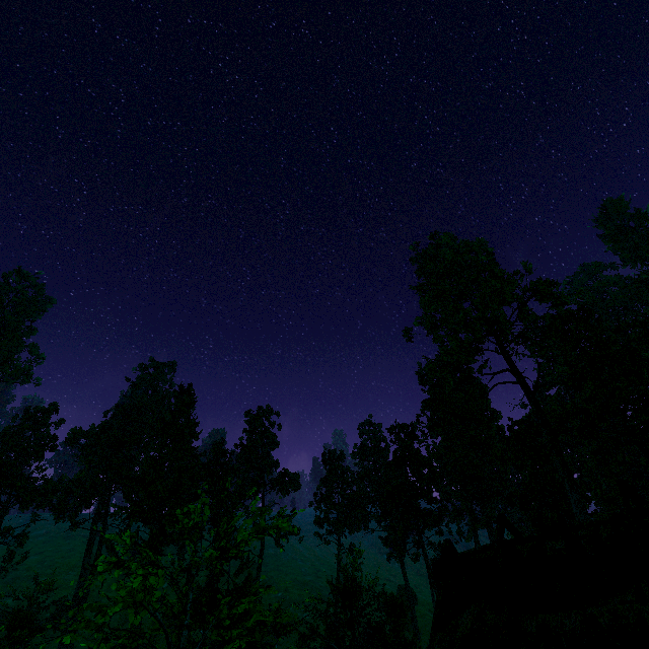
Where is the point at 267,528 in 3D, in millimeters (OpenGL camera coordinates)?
(-2963, -10567, -16781)

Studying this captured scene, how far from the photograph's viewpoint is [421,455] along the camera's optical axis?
42.4 metres

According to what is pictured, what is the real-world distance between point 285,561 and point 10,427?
196ft

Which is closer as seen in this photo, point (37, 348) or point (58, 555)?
point (37, 348)

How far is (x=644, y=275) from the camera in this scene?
6009cm

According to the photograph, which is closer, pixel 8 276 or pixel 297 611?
pixel 297 611

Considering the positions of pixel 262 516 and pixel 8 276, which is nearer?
pixel 262 516

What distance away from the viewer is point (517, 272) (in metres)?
41.1

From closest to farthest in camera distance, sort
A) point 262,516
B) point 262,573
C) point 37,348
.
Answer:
point 262,516, point 37,348, point 262,573

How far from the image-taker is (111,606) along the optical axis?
41.1 ft

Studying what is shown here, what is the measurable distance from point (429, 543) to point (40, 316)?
84528mm

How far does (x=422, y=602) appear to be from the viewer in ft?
210

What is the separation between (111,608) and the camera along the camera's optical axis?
12.2 meters

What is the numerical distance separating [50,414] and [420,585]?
3333 inches

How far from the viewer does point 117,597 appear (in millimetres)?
12609

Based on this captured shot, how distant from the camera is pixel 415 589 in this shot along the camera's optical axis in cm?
7394

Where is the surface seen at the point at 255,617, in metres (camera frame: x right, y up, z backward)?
(-3.15, -13.26, -14.70)

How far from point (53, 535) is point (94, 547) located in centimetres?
1274

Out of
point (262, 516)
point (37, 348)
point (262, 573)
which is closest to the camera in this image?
point (262, 516)

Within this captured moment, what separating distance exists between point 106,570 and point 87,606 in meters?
1.23

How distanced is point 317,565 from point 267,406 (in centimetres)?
4459

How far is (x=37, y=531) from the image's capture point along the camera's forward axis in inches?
3022

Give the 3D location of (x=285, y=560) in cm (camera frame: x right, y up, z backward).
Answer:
(-884, -5340, -7350)
